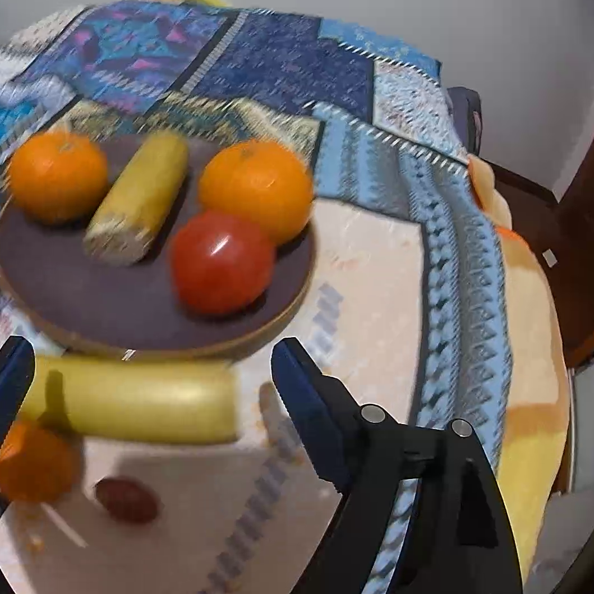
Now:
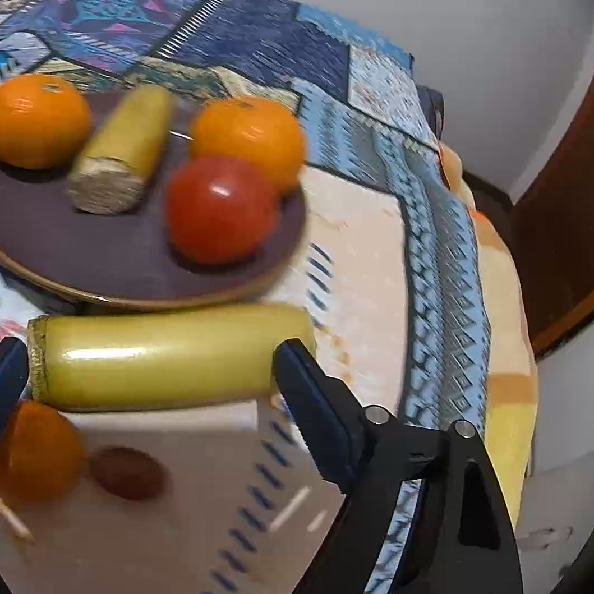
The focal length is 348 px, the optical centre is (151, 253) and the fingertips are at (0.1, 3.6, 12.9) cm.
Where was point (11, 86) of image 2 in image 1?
[32, 144]
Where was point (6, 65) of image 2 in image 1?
[34, 112]
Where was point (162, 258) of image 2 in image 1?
[169, 309]
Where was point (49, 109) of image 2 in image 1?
[64, 168]
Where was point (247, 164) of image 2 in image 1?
[244, 218]
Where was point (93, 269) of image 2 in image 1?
[106, 319]
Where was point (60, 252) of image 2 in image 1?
[79, 302]
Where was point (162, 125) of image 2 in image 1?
[176, 173]
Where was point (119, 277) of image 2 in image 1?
[129, 328]
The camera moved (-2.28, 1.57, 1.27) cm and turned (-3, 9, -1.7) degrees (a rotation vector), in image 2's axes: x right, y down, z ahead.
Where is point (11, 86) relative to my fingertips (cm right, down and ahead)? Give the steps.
Match in image 1: (32, 144)
Lens distortion: too large to triangulate
Estimated depth ≈ 16.6 cm
Right of the camera ≈ -7.8 cm
Down from the camera ≈ -9.3 cm
Offset = (right, down, depth) − fingertips = (-7.8, -9.3, 16.6) − (0.1, 3.6, 12.9) = (-7.9, -12.9, 3.7) cm
Between the fingers? no
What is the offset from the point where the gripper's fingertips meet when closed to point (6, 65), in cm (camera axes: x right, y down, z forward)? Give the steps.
Match in image 1: (34, 112)
Lens distortion: too large to triangulate
Estimated depth ≈ 25.4 cm
Right of the camera ≈ -12.7 cm
Down from the camera ≈ -16.6 cm
Offset = (right, down, depth) − fingertips = (-12.7, -16.6, 25.4) − (0.1, 3.6, 12.9) = (-12.8, -20.2, 12.5) cm
Between the fingers? no
